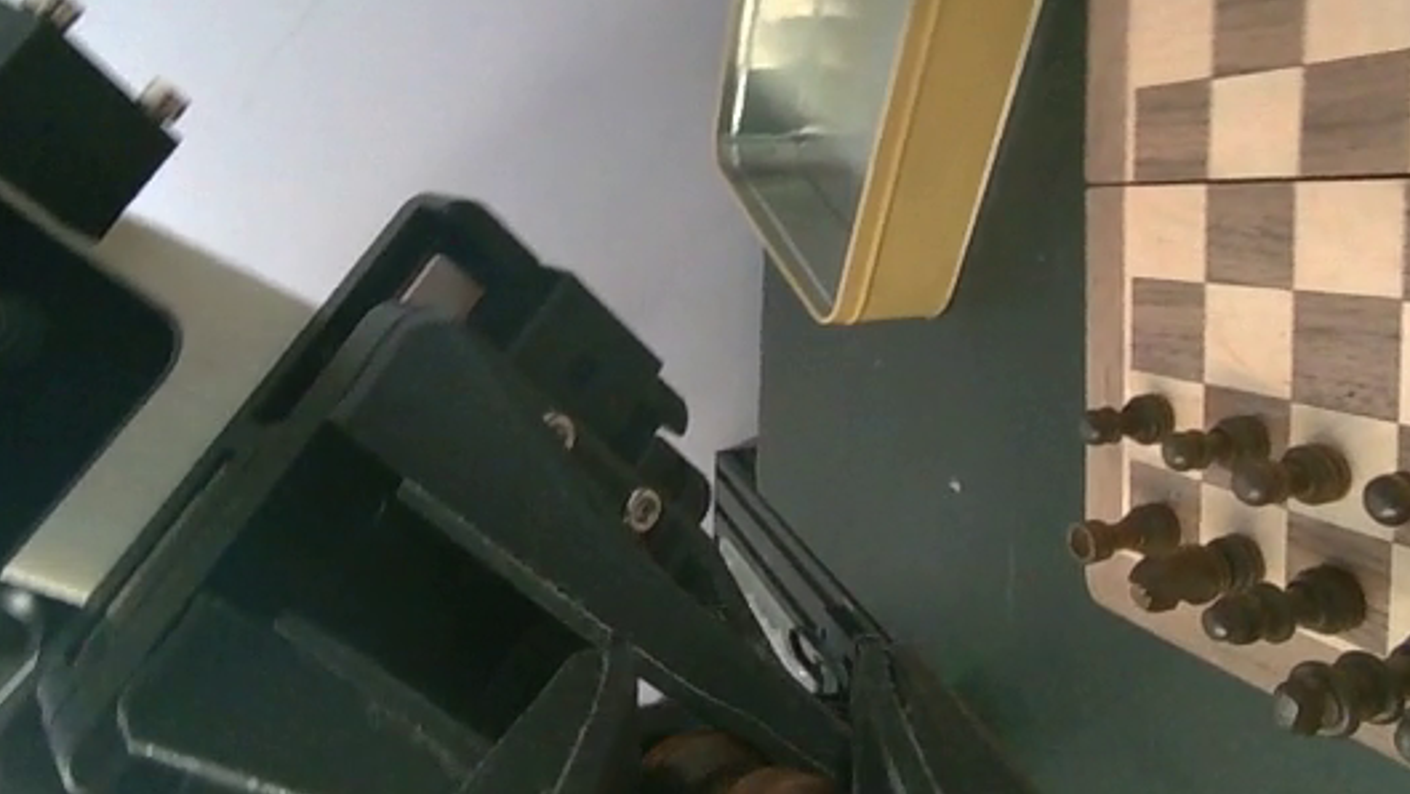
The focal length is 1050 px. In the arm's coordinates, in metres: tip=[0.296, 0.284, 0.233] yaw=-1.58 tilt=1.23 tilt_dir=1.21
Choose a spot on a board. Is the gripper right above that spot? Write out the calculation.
Board: at (1334, 105)
Where the gripper would land: right of the picture
Gap right in the picture ≈ -0.112 m
Gap up in the picture ≈ 0.068 m
Picture right, in the arm's axes = (cos(yaw), sin(yaw)) = (cos(-1.58), sin(-1.58)) = (-0.009, -1.000)
Picture up, in the arm's axes = (-sin(yaw), cos(yaw)) = (1.000, -0.009)
Move = gap right * picture right + gap up * picture up = -0.112 * (-0.009, -1.000) + 0.068 * (1.000, -0.009) = (0.069, 0.111) m
Target = tip + move = (0.296, 0.284) + (0.069, 0.111) = (0.365, 0.395) m
Length of the move = sqrt(0.069^2 + 0.111^2) = 0.131 m
Lined up (within 0.02 m)? 0.131 >= 0.02, so no
